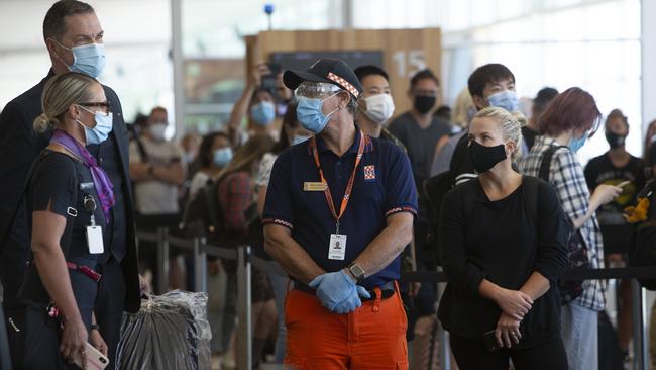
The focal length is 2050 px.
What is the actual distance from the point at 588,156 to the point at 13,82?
13.2m

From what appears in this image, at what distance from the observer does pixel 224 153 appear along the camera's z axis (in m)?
16.5

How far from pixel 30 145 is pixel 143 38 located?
84.7 feet

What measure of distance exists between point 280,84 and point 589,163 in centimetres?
246

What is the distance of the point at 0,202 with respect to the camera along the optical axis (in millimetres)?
7567

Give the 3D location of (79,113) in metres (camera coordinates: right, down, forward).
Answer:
(-0.86, -0.25, 7.07)

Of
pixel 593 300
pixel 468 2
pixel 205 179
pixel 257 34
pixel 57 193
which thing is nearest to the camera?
pixel 57 193

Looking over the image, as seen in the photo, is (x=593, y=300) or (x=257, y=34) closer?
(x=593, y=300)

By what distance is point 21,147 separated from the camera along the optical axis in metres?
7.57

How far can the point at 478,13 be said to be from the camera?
88.9 ft

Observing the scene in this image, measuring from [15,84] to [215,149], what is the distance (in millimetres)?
18451

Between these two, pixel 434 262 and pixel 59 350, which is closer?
pixel 59 350

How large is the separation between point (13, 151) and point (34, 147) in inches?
3.1

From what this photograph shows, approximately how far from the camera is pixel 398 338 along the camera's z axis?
289 inches

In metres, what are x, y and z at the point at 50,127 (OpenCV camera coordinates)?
(-0.97, -0.20, 7.20)

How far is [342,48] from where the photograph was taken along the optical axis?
19431mm

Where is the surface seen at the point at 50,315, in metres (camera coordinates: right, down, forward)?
(-0.91, 0.43, 6.77)

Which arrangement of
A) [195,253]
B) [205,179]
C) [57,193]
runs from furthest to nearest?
[205,179] → [195,253] → [57,193]

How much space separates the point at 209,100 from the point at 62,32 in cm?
2117

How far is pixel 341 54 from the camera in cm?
1916

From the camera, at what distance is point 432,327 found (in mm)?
11574

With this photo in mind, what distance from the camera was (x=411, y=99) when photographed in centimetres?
1412

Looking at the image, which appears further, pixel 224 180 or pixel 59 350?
pixel 224 180
